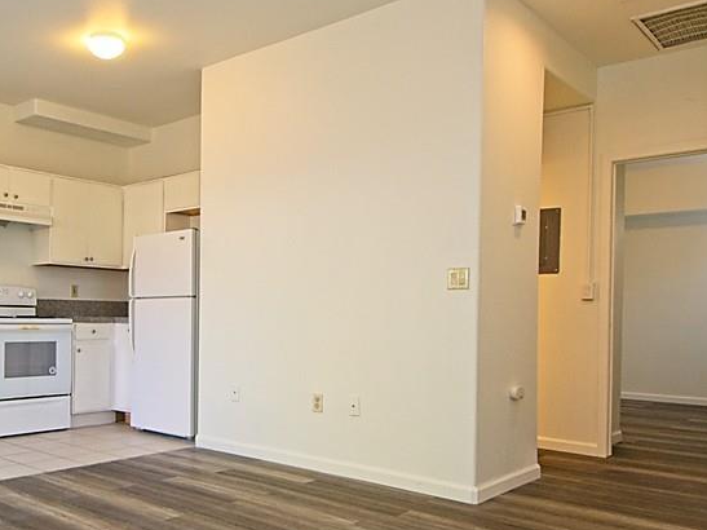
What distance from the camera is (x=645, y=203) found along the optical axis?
9118 millimetres

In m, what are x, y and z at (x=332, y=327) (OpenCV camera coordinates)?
(-0.15, 0.39, 4.31)

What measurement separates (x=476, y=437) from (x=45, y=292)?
4.08 m

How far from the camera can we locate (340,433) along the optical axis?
425 centimetres

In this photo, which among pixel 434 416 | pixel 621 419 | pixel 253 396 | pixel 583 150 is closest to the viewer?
pixel 434 416

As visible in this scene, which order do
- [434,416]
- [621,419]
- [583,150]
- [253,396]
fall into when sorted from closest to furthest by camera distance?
[434,416], [253,396], [583,150], [621,419]

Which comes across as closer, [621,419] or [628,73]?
[628,73]

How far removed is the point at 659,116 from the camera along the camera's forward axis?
17.5ft

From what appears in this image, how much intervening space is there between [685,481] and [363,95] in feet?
10.1

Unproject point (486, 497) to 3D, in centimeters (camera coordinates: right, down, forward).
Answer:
(67, 124, 386)

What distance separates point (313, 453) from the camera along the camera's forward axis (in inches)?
172

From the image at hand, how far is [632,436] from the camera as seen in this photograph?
6372 millimetres

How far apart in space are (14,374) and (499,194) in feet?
12.2

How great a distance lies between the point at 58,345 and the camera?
5.34m

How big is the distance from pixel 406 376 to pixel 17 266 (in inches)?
145

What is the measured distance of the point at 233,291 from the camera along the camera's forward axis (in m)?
4.83

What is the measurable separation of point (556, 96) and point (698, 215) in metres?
4.54

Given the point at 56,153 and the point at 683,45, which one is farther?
the point at 56,153

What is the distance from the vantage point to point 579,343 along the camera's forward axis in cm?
539

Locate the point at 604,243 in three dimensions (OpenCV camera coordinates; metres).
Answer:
(1.70, -0.13, 5.39)

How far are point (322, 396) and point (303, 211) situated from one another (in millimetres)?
1180

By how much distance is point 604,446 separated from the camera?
17.4 feet

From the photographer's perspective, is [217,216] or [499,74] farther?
[217,216]
